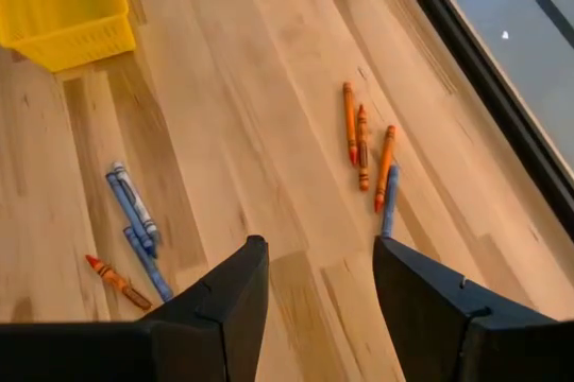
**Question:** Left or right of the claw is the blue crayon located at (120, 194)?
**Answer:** left

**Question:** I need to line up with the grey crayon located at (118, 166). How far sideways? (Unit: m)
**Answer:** left 0.175

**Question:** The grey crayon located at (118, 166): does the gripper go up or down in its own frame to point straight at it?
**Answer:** down

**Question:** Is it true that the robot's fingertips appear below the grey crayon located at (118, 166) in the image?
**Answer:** yes

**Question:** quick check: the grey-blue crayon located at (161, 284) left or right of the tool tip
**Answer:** left

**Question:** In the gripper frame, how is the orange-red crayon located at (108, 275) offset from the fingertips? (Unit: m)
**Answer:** left 0.165, down 0.111, forward 0.146

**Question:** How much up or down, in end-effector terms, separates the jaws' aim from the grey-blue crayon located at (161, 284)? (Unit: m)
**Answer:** down 0.119

